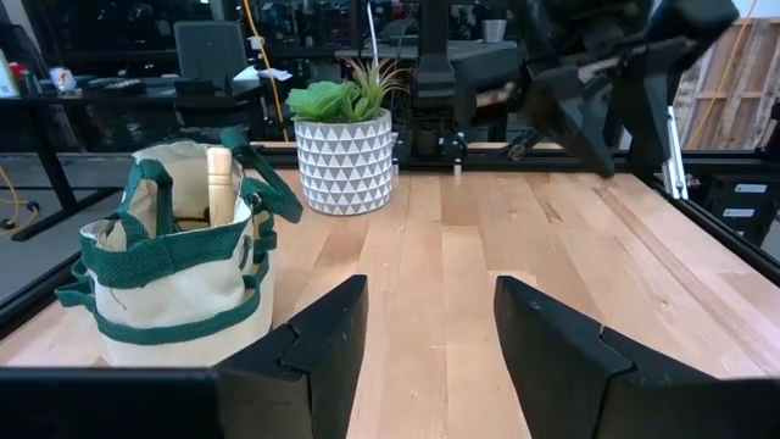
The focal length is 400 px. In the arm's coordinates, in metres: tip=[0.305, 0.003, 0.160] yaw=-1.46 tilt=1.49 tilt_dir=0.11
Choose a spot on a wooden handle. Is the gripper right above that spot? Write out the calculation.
Wooden handle: pixel (219, 182)
Going straight down, the gripper lands: below the picture
Offset right in the picture: about -0.135 m
Offset up in the picture: about 0.173 m
Picture right, in the arm's axes = (cos(yaw), sin(yaw)) = (cos(-1.46), sin(-1.46)) = (0.111, -0.994)
Picture up, in the arm's axes = (-sin(yaw), cos(yaw)) = (0.994, 0.111)
Move = offset right * picture right + offset up * picture up = -0.135 * (0.111, -0.994) + 0.173 * (0.994, 0.111) = (0.157, 0.153) m
Goal = tip + move = (0.305, 0.003) + (0.157, 0.153) = (0.462, 0.156) m
Distance to move = sqrt(0.157^2 + 0.153^2) = 0.219 m
Lined up (within 0.02 m)? 0.219 >= 0.02, so no
